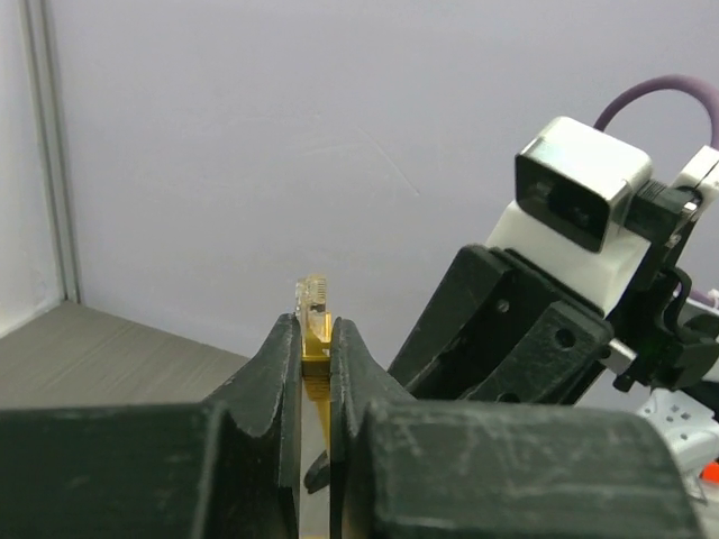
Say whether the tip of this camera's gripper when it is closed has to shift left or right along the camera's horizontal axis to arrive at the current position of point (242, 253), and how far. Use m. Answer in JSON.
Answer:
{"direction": "left", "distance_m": 0.169}

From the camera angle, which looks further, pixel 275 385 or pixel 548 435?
pixel 275 385

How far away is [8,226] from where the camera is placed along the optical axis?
713 mm

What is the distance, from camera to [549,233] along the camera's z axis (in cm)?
21.0

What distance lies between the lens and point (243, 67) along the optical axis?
63.7 cm

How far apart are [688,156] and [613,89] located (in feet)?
0.376

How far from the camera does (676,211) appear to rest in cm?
17.9

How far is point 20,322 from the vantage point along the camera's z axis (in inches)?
29.79

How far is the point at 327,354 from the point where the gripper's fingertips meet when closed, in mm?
42

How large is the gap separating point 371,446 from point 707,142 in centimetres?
66.6

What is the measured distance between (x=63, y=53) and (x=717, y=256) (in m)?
0.918

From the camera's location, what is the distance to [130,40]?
0.658 metres

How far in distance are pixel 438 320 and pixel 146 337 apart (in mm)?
691

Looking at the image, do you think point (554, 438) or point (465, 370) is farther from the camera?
point (465, 370)

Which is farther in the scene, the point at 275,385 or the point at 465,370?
the point at 465,370

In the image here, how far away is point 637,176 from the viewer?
0.579ft

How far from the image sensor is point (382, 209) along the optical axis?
0.663 meters

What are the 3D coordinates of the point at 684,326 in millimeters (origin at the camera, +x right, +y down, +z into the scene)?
(193, 34, 302)

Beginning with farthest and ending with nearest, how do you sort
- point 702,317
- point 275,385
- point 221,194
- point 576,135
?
point 221,194 > point 702,317 > point 576,135 > point 275,385

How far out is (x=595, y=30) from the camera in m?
0.537

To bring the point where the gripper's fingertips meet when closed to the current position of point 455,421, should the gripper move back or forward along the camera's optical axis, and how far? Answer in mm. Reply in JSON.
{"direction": "back", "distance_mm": 115}

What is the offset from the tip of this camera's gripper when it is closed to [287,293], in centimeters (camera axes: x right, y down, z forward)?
(-9.9, 1.9, 59.9)

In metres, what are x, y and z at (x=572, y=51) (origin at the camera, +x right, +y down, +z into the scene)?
(0.232, -0.239, 0.548)

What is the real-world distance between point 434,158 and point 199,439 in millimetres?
619

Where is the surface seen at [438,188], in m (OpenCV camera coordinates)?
(0.100, -0.105, 0.636)

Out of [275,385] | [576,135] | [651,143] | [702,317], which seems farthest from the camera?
[651,143]

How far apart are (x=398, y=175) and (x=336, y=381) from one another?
1.868 ft
